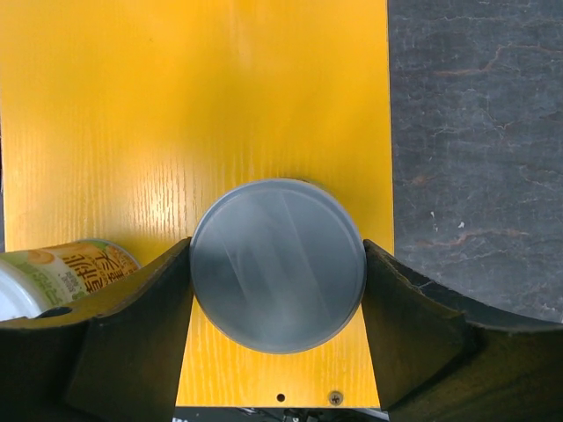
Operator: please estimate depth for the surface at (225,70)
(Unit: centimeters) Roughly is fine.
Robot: It's 20 cm away.
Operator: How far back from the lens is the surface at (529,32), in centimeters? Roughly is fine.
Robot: The camera is 52 cm from the surface at (529,32).
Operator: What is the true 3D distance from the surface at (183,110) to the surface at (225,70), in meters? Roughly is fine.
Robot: About 0.03 m, straight-line.
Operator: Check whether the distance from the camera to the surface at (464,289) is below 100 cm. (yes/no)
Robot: yes
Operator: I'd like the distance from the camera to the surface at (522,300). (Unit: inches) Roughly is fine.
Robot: Somewhere near 21 in.
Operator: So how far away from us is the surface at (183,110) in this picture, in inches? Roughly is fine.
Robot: Looks like 8 in.
